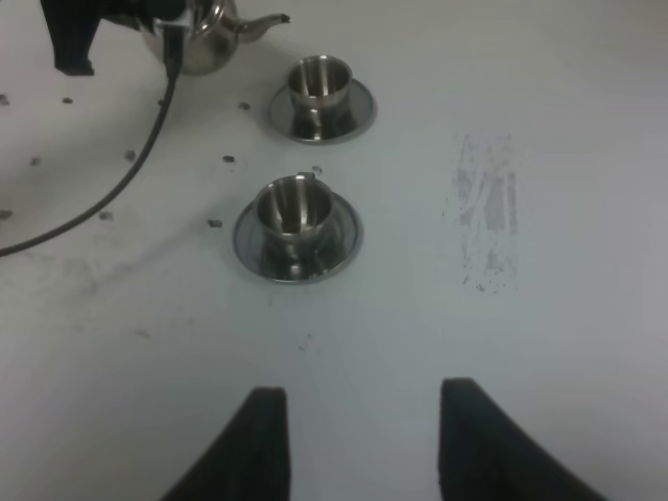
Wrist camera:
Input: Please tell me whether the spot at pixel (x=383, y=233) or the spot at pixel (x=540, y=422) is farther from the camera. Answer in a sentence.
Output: Comparing how far the spot at pixel (x=383, y=233) and the spot at pixel (x=540, y=422) are from the camera, the farther is the spot at pixel (x=383, y=233).
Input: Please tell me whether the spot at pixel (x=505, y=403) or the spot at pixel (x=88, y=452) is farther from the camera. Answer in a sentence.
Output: Comparing how far the spot at pixel (x=505, y=403) and the spot at pixel (x=88, y=452) are from the camera, the farther is the spot at pixel (x=505, y=403).
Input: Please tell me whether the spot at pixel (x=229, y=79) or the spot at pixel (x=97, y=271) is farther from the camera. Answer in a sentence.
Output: Comparing how far the spot at pixel (x=229, y=79) and the spot at pixel (x=97, y=271) are from the camera, the farther is the spot at pixel (x=229, y=79).
